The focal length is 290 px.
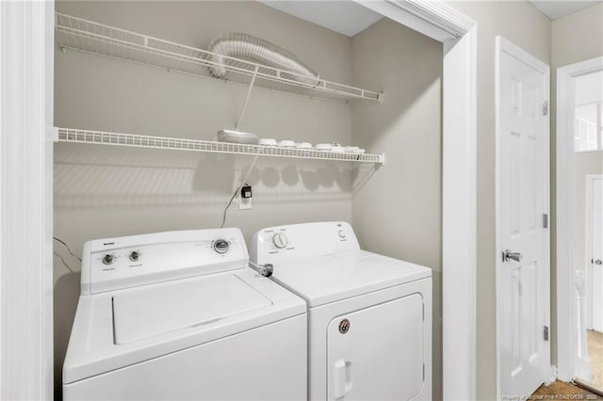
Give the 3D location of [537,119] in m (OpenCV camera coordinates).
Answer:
(1.60, -0.55, 2.00)

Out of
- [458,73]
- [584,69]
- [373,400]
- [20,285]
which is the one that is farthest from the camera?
[584,69]

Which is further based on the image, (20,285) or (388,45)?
(388,45)

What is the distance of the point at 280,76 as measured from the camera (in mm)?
1832

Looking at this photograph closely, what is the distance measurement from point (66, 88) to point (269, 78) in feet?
3.26

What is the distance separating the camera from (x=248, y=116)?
191cm

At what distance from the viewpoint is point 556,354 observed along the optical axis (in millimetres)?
2193

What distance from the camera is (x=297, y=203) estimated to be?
213 centimetres

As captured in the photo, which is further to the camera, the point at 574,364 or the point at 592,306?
the point at 592,306

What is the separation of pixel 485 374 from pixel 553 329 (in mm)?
1030

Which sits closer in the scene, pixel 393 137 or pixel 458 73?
pixel 458 73

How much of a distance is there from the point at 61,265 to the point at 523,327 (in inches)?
106

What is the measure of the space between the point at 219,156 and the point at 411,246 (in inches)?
52.6

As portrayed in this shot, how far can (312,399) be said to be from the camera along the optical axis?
44.5 inches

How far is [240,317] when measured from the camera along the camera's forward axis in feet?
3.29

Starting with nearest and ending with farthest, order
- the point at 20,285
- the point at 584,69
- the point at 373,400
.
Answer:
the point at 20,285
the point at 373,400
the point at 584,69

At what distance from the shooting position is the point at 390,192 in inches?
80.3

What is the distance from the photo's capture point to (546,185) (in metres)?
2.08

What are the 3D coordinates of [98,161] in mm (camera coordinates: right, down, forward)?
(-1017, -196, 1478)

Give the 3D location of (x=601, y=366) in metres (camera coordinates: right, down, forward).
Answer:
(2.42, 1.34, 2.38)

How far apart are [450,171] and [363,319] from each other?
0.91 metres

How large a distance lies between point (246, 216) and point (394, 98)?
1.28 m

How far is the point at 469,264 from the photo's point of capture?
1520 mm
